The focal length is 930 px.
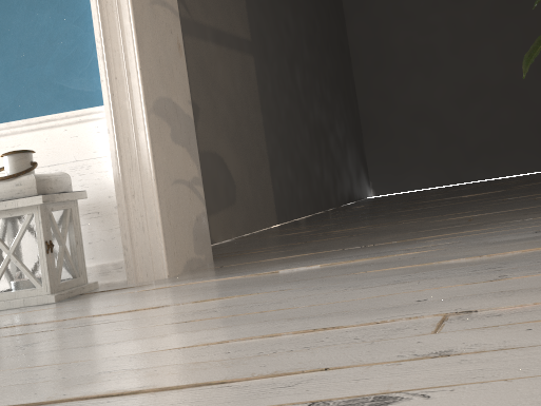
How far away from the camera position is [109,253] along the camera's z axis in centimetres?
323

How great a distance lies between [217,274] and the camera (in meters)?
2.96

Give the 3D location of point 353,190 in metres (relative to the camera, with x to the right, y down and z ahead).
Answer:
(0.74, -0.11, 8.26)

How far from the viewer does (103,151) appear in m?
3.21

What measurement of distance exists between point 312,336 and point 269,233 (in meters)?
3.54

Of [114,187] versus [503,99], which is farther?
[503,99]

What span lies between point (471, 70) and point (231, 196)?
429 cm

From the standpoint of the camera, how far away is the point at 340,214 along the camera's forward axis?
6.06 metres

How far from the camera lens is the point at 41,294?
2.94 m

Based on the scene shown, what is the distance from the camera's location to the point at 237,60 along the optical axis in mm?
5588

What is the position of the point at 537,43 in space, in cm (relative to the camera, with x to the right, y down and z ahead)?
(72, -43, 244)

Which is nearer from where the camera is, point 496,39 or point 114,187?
point 114,187

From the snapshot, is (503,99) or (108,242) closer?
(108,242)

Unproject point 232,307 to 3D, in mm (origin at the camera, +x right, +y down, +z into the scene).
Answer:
(-79, 222, 2067)

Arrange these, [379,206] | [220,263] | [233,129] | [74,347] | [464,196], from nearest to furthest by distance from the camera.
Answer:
[74,347] → [220,263] → [233,129] → [464,196] → [379,206]

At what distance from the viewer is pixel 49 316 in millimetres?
2486

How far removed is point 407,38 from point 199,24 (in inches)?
166

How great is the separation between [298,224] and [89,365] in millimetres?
4069

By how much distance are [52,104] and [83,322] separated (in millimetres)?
1199

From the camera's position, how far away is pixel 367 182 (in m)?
8.92

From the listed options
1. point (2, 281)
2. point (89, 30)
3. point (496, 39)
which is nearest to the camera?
point (2, 281)

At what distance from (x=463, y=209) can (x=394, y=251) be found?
174 cm

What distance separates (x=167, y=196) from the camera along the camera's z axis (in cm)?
321
